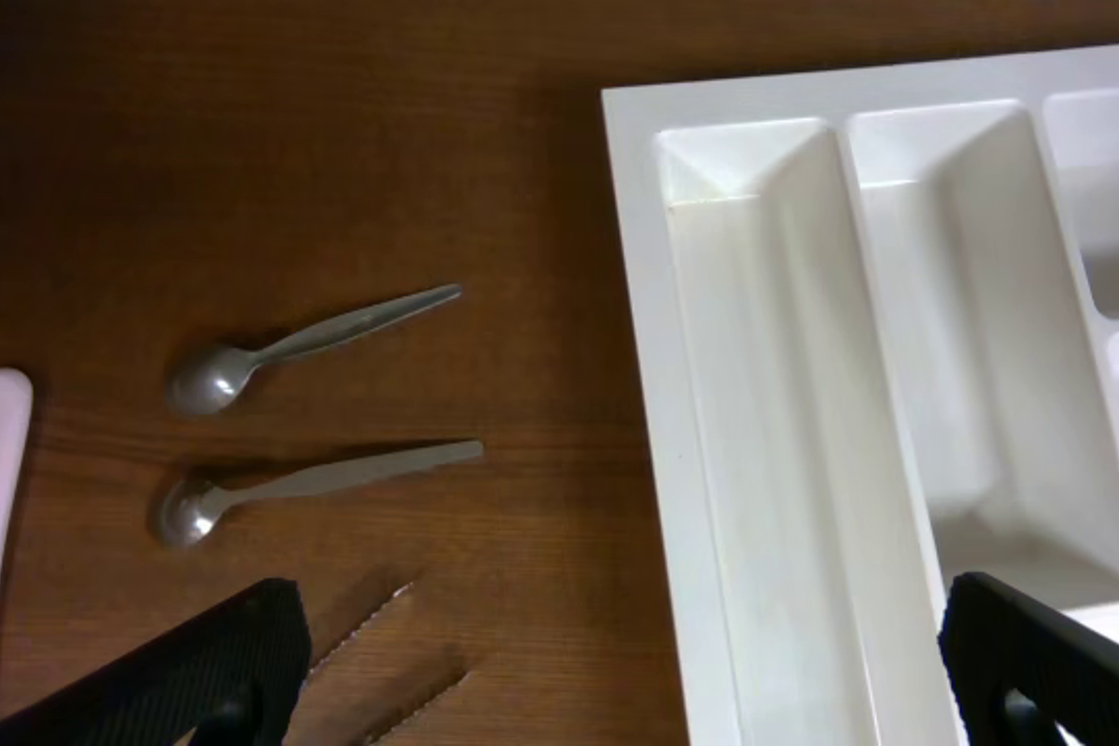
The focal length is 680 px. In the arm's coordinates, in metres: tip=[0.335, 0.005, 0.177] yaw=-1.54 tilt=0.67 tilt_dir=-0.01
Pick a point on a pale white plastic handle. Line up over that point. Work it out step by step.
Pale white plastic handle: at (3, 392)
Spot straight below the gripper: (610, 553)
Error right in the picture ≈ -0.248 m
Error up in the picture ≈ 0.061 m
Picture right, in the arm's axes = (cos(yaw), sin(yaw)) = (cos(-1.54), sin(-1.54)) = (0.031, -1.000)
Picture up, in the arm's axes = (-sin(yaw), cos(yaw)) = (1.000, 0.031)
Move = error right × picture right + error up × picture up = -0.248 × (0.031, -1.000) + 0.061 × (1.000, 0.031) = (0.053, 0.250) m
Goal = tip + move = (0.335, 0.005) + (0.053, 0.250) = (0.388, 0.255) m
Length of the move = √(0.053² + 0.250²) = 0.256 m
Already lined up (within 0.02 m)? 0.256 ≥ 0.02, so no
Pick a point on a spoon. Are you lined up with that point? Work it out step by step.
Spoon: at (206, 384)
Spot straight below the gripper: (610, 553)
Error right in the picture ≈ -0.168 m
Error up in the picture ≈ 0.065 m
Picture right, in the arm's axes = (cos(yaw), sin(yaw)) = (cos(-1.54), sin(-1.54)) = (0.031, -1.000)
Picture up, in the arm's axes = (-sin(yaw), cos(yaw)) = (1.000, 0.031)
Move = error right × picture right + error up × picture up = -0.168 × (0.031, -1.000) + 0.065 × (1.000, 0.031) = (0.060, 0.170) m
Goal = tip + move = (0.335, 0.005) + (0.060, 0.170) = (0.395, 0.175) m
Length of the move = √(0.060² + 0.170²) = 0.180 m
Lined up (within 0.02 m)? 0.180 ≥ 0.02, so no
